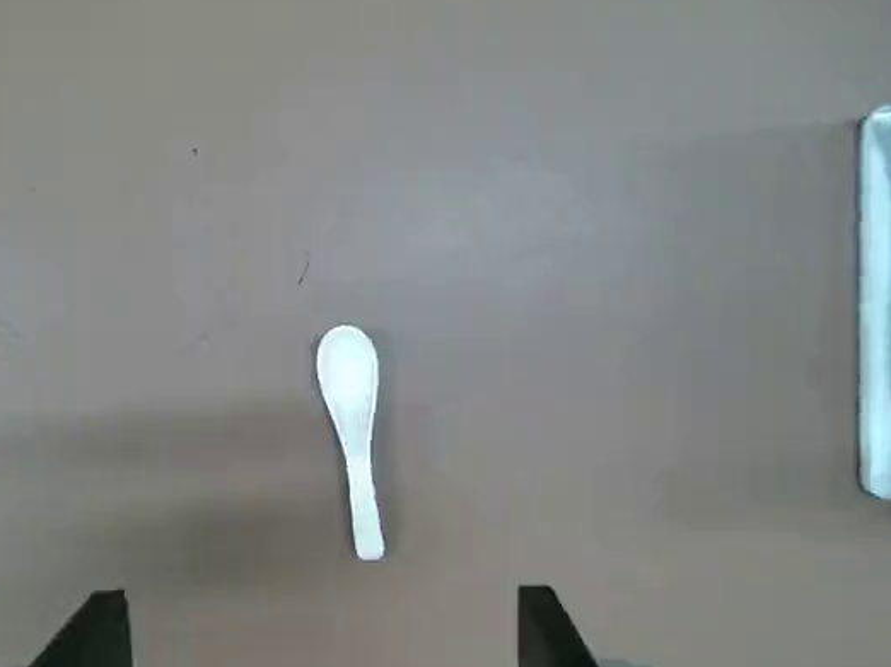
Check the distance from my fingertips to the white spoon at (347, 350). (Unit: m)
It measures 0.243 m.
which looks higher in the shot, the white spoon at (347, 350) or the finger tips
In the shot, the white spoon at (347, 350) appears higher than the finger tips.
